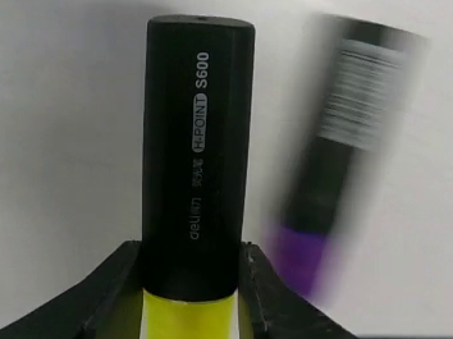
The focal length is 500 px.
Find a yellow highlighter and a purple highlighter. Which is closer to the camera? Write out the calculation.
Yellow highlighter: at (200, 55), depth ≈ 11.2 cm
Purple highlighter: at (360, 94), depth ≈ 18.5 cm
Compare the depths: 11.2 < 18.5
Closer: yellow highlighter
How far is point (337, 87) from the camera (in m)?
0.182
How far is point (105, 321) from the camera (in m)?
0.089
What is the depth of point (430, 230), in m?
0.219
